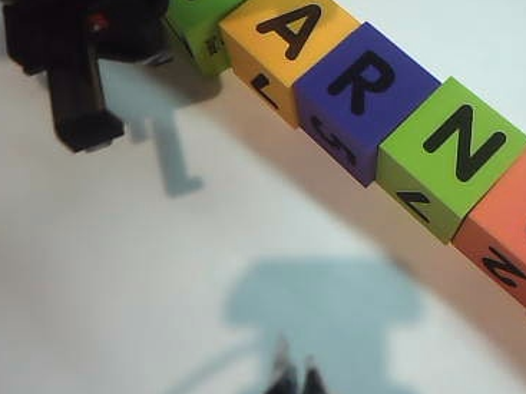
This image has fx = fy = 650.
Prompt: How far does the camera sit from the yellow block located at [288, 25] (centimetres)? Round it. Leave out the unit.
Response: 32

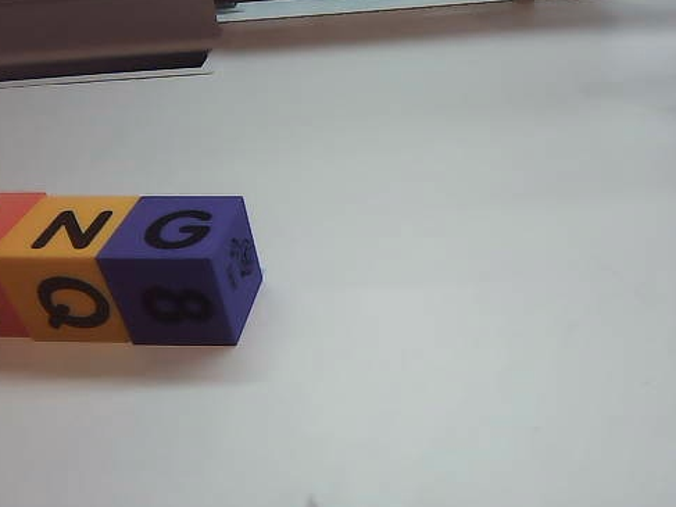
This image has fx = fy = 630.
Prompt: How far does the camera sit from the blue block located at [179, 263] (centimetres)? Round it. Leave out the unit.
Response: 27

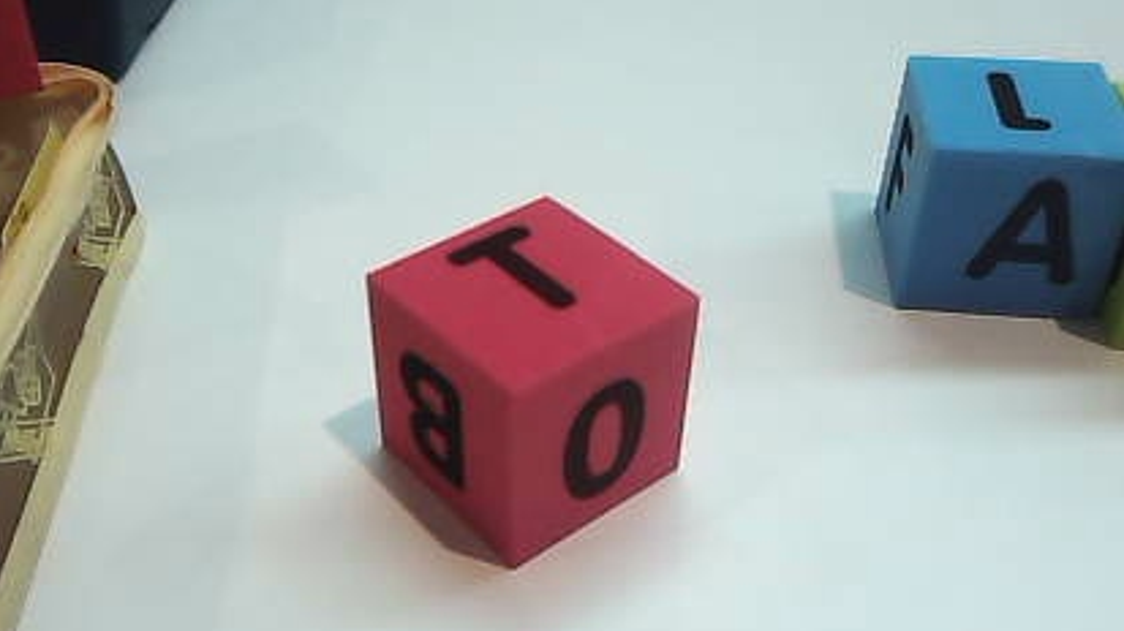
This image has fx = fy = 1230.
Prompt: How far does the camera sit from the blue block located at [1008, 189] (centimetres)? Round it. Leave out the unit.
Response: 30

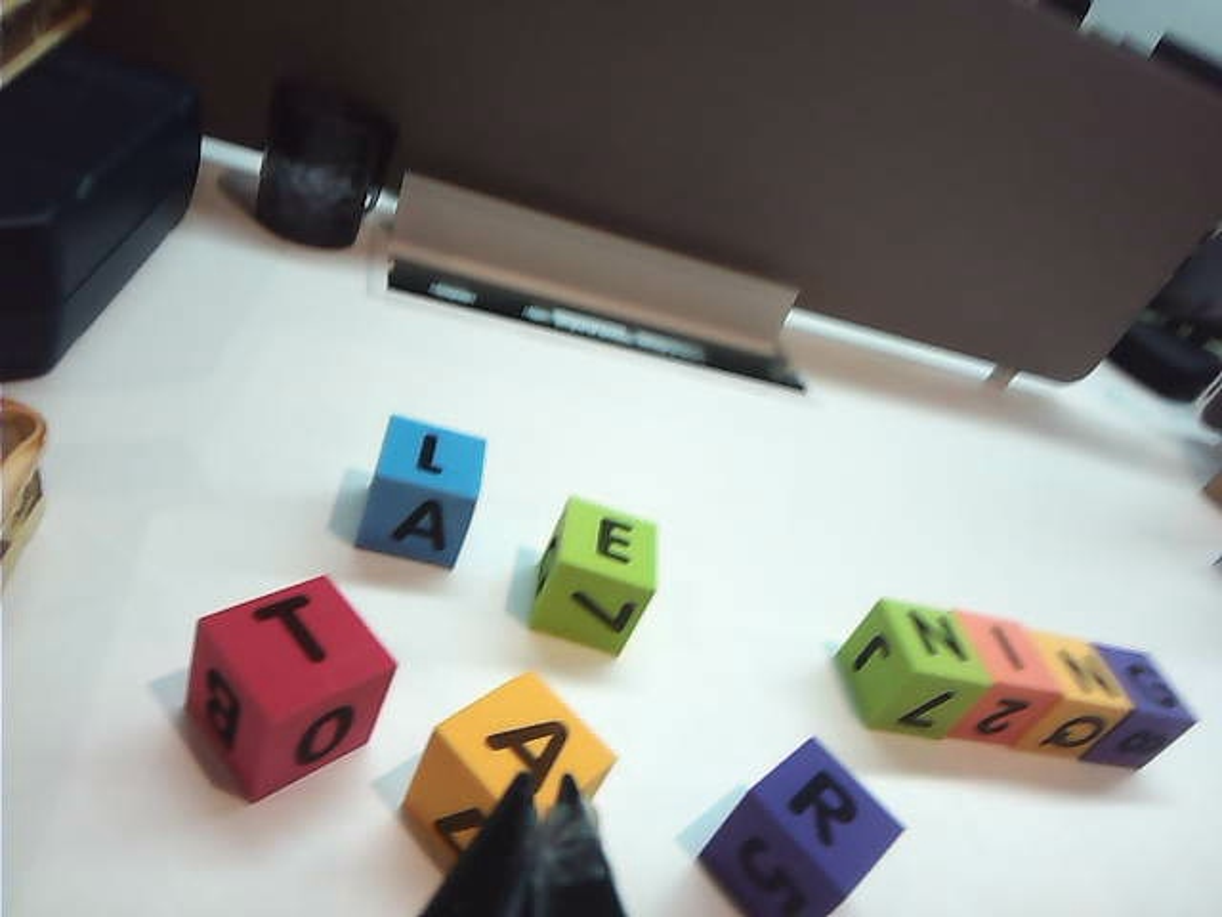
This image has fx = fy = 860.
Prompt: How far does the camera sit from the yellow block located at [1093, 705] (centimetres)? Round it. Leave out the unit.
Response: 48

